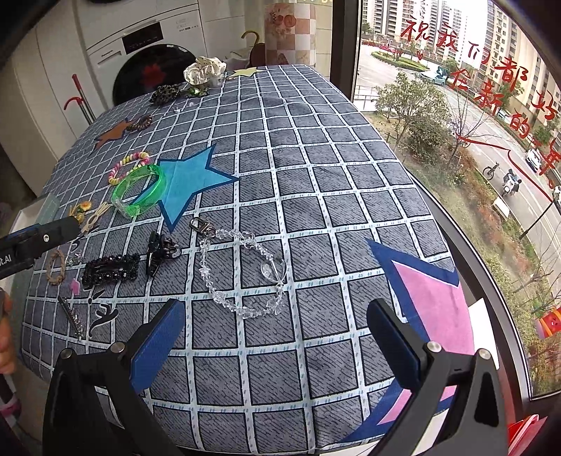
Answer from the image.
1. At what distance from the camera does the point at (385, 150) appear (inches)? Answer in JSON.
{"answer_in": 9.2}
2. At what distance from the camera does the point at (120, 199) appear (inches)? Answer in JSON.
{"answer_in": 8.6}
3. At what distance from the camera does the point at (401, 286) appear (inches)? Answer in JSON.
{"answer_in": 5.8}
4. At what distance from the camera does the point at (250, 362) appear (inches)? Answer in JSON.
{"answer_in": 5.1}
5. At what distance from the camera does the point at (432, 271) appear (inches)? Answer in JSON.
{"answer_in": 5.9}
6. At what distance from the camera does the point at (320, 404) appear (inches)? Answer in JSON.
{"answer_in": 4.3}
